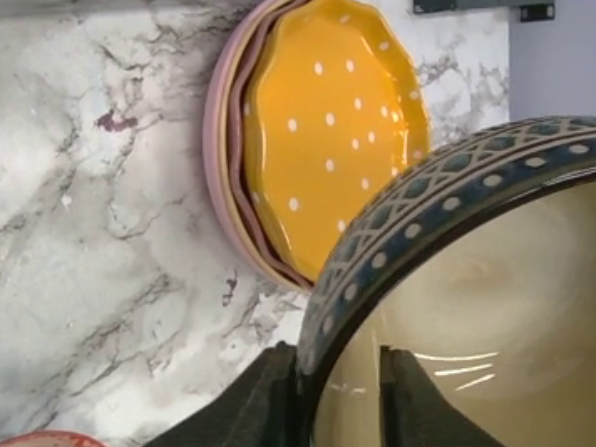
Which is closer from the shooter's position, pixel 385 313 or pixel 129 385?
pixel 385 313

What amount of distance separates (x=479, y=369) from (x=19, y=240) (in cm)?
23.6

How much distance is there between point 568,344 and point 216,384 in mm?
304

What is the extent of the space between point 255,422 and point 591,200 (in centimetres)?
10.1

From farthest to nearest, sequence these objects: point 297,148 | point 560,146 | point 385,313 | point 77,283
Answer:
point 297,148
point 77,283
point 385,313
point 560,146

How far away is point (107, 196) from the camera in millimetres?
362

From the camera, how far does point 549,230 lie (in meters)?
0.164

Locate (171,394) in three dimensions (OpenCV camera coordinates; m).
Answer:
(-0.077, 0.105, 0.406)

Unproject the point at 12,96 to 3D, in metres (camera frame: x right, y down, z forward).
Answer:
(-0.129, -0.057, 0.319)

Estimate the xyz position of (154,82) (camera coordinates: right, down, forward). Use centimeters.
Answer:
(-7.8, -7.7, 38.2)

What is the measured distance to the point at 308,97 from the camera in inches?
16.48

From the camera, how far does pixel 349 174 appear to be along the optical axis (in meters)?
0.450

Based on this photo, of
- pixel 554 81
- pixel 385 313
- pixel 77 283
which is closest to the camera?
pixel 385 313

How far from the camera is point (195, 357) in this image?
1.380 feet

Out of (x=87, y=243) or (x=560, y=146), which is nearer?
(x=560, y=146)

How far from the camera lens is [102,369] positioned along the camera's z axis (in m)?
0.366

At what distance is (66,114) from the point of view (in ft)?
1.117

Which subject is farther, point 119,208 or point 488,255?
point 119,208

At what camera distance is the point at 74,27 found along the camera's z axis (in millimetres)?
341

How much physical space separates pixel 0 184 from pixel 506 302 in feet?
0.795

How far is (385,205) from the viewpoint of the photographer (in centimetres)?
12.8

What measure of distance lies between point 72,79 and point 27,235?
0.261 ft

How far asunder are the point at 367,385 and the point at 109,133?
253 millimetres
